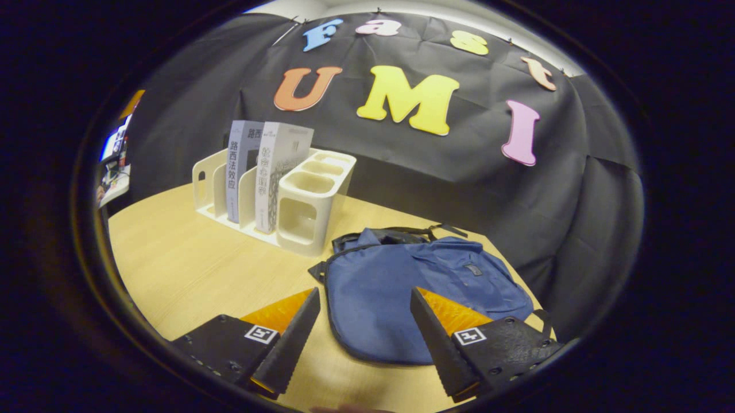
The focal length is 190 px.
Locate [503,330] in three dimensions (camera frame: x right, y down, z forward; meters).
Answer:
(0.068, 0.060, 0.058)

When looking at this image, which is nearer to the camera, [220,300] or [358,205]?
[220,300]

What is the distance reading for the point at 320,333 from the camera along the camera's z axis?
7.23 inches

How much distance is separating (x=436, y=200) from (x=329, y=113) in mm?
578

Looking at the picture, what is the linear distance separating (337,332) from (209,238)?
0.31 meters

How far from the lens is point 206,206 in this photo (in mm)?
353

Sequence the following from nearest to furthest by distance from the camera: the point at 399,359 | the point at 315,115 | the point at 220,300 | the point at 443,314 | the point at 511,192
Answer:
the point at 443,314 < the point at 399,359 < the point at 220,300 < the point at 511,192 < the point at 315,115

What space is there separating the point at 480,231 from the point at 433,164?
366 millimetres

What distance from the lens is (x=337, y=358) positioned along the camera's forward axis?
0.16 m

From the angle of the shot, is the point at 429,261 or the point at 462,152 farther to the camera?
the point at 462,152

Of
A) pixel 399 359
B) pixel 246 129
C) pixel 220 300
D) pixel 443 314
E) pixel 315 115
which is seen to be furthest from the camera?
pixel 315 115

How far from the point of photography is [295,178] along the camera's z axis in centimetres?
31.1

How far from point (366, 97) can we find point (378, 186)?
1.365 feet

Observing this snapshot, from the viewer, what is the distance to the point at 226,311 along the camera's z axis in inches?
6.43

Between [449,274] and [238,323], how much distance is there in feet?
1.04

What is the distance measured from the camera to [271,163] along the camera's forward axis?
11.02 inches

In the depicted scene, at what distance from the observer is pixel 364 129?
2.063 feet

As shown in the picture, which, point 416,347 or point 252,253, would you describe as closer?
point 416,347

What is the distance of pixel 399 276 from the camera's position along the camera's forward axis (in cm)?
25.8

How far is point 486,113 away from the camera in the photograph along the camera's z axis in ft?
1.56

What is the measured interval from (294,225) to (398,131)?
0.54m

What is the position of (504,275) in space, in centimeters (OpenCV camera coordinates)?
(31.0, 12.7, 31.7)

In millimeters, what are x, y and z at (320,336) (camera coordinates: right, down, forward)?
(-52, 150, 179)
